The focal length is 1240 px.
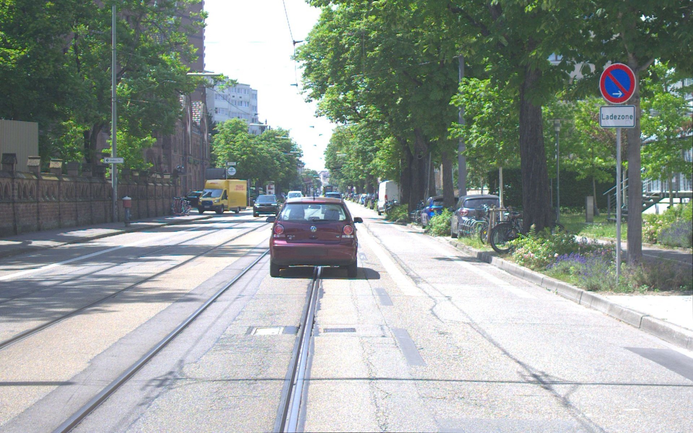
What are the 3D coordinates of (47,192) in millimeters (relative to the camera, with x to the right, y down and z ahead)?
(-11387, -765, 47385)

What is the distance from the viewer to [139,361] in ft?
37.0

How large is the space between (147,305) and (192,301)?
28.9 inches

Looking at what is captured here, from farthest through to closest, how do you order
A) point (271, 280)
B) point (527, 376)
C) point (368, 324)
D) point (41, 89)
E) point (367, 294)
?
point (41, 89) > point (271, 280) > point (367, 294) > point (368, 324) > point (527, 376)

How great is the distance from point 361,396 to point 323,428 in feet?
4.44

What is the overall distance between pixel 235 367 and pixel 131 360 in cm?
125

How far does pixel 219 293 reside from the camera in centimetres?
1888

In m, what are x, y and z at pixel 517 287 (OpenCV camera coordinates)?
(2.88, 1.25, 20.60)

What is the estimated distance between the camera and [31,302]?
57.4ft

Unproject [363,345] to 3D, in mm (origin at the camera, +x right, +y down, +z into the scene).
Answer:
(193, 1329, 12443)

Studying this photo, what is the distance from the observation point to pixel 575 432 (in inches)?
318

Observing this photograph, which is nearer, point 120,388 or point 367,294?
point 120,388

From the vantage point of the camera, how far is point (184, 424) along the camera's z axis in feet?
26.6

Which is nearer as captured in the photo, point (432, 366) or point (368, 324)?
point (432, 366)

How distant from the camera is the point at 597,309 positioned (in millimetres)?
17446

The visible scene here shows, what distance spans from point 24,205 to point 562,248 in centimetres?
2479

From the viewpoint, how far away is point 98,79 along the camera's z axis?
2694 inches

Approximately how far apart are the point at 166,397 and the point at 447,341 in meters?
4.38

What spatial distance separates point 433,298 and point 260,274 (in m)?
5.94

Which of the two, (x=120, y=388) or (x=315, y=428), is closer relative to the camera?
(x=315, y=428)

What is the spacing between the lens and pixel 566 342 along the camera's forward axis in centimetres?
1313

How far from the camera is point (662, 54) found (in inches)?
757

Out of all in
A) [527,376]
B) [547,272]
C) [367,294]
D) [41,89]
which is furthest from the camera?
[41,89]
